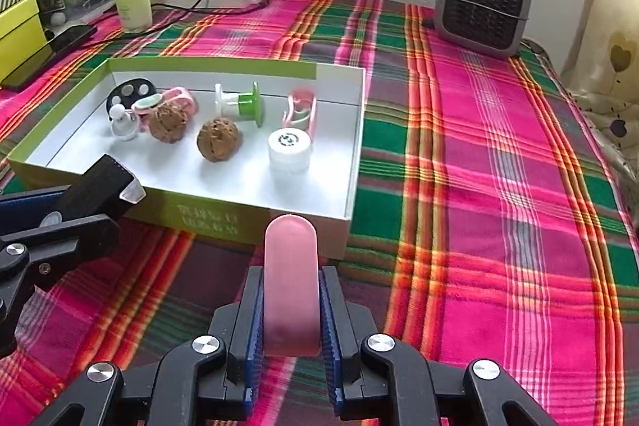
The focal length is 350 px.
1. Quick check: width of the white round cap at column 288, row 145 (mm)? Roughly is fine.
26 mm
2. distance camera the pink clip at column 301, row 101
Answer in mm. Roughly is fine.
248 mm
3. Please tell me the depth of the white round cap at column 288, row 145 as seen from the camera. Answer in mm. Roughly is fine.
212 mm
